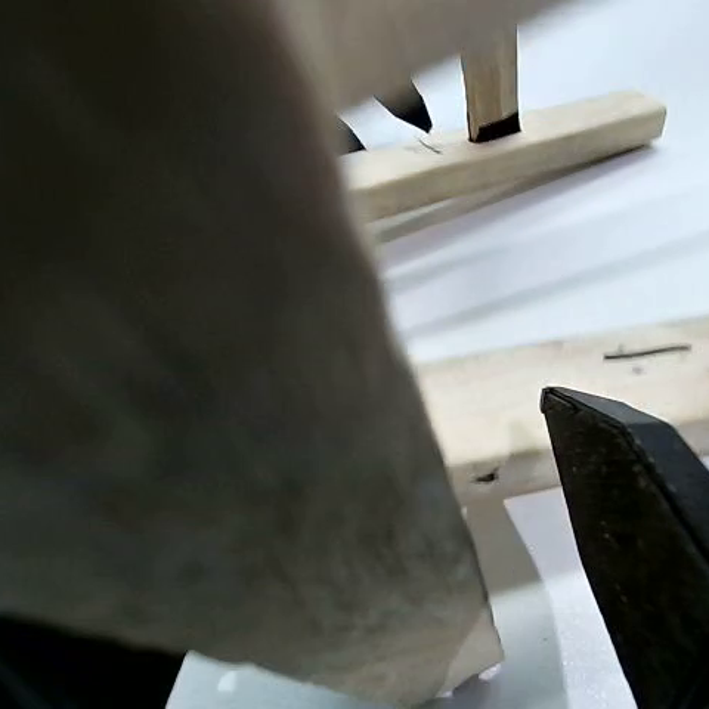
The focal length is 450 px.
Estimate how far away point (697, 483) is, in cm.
6.0
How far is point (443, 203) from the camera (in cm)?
26.7
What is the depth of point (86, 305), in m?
0.04
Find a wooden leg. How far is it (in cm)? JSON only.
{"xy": [488, 67], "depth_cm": 23.7}
